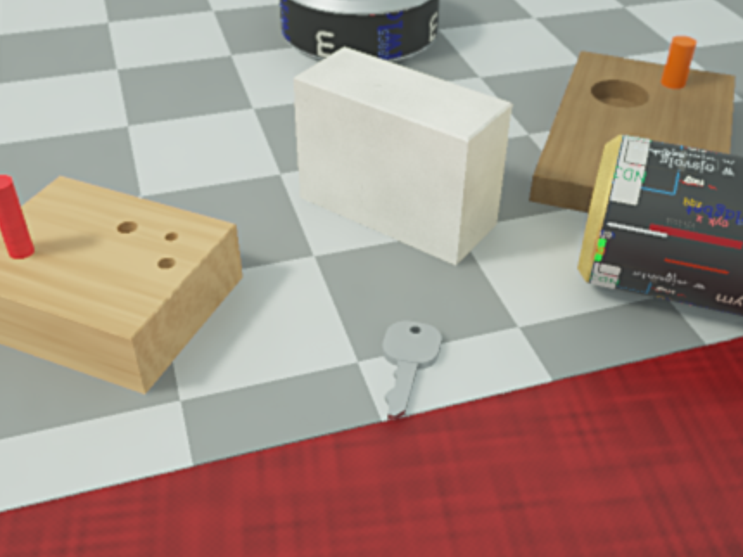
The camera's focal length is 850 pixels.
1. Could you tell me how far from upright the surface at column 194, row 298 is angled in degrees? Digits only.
0
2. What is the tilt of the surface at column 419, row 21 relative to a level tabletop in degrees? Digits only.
90
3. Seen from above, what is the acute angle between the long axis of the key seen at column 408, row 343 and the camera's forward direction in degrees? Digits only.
13
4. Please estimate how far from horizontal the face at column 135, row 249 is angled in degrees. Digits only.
0
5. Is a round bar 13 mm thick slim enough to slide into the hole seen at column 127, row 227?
No
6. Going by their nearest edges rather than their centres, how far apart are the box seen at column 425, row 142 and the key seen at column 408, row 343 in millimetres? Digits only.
37
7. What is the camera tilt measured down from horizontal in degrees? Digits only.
40
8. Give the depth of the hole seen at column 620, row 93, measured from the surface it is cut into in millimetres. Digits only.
10
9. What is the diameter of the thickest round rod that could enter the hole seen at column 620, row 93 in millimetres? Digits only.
27
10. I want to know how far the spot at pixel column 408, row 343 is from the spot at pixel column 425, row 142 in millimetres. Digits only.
70
